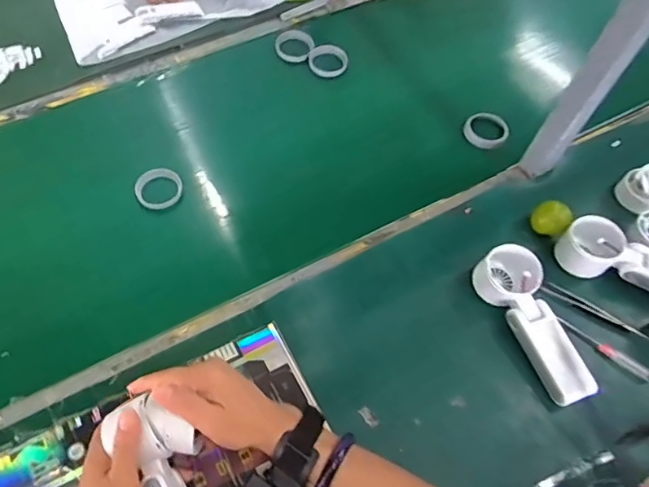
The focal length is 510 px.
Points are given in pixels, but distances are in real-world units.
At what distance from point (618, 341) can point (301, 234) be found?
0.683 meters

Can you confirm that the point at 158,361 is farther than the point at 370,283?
No

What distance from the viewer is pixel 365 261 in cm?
59.8

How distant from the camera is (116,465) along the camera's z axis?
1.294 ft

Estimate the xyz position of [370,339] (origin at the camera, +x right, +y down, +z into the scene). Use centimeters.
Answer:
(4.9, 10.6, 56.8)

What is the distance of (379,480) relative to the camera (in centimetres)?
44.0

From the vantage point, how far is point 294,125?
101.8 cm

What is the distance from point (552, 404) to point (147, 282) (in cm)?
53.2

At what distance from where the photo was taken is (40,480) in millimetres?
449

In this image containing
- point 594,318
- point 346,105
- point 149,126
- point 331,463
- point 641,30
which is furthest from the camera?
point 346,105

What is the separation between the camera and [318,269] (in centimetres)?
59.1

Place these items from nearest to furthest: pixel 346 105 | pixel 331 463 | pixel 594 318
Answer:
pixel 331 463 → pixel 594 318 → pixel 346 105

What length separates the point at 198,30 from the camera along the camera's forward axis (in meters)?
0.799

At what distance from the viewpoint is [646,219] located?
0.616 m

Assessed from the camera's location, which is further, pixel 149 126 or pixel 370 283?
pixel 149 126

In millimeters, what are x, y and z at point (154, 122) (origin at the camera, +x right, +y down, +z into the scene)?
(-254, -180, 738)

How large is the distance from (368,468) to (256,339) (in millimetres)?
176

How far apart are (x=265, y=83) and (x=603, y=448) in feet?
2.590

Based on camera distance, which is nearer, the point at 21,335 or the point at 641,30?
the point at 641,30

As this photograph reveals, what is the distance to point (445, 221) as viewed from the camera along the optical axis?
651 millimetres

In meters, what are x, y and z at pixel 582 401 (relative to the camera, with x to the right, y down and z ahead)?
(0.254, 0.157, 0.532)

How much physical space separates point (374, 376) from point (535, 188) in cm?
33.2

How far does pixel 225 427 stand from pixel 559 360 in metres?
0.343
